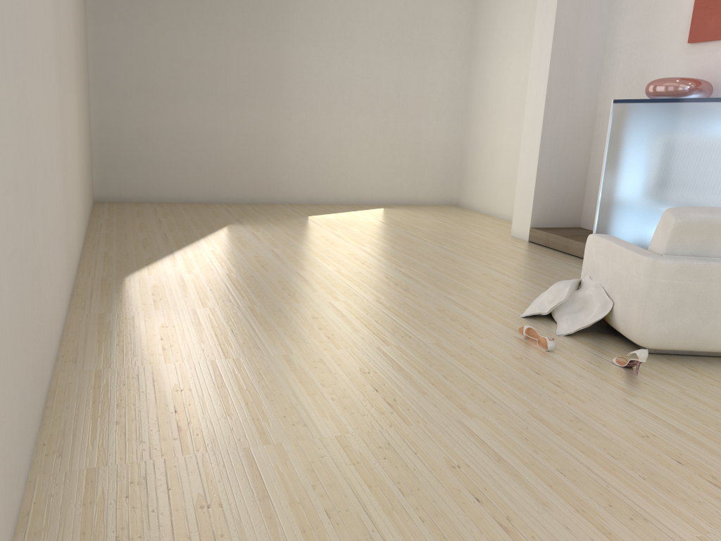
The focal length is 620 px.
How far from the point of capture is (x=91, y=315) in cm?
372

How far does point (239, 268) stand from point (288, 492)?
3.18 meters

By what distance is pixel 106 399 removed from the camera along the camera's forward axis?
266cm

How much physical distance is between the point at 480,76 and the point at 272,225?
165 inches

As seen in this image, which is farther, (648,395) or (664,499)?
(648,395)

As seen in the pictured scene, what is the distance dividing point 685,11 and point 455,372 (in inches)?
189

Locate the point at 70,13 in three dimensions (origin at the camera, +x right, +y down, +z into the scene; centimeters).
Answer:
(-221, -195, 475)

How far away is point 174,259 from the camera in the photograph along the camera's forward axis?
5251 mm

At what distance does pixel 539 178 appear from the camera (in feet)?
22.9

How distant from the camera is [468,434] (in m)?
2.53

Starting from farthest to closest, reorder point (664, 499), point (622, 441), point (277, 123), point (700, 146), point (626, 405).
point (277, 123), point (700, 146), point (626, 405), point (622, 441), point (664, 499)

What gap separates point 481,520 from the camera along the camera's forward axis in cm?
198

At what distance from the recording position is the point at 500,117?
8823mm

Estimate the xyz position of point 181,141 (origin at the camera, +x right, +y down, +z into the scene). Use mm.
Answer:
(-2412, -1739, 8404)

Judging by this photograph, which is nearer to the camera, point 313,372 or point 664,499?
point 664,499

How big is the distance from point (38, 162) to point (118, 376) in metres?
1.01

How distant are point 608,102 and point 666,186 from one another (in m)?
1.89

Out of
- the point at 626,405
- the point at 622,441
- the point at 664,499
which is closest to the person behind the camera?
the point at 664,499

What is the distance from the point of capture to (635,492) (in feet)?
7.18

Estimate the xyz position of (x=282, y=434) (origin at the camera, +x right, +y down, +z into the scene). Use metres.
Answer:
(-0.30, 0.64, 2.45)

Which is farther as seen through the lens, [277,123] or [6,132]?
[277,123]

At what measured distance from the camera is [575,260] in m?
6.22

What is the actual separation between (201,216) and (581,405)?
18.5ft
